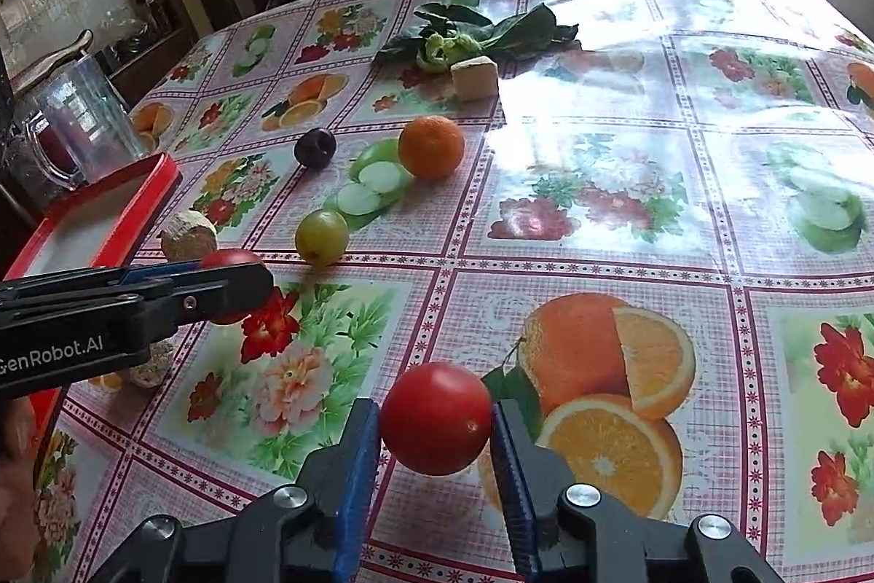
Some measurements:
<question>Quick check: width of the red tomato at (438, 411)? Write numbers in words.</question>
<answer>Three centimetres</answer>
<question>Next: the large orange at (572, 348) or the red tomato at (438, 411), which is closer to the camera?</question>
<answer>The red tomato</answer>
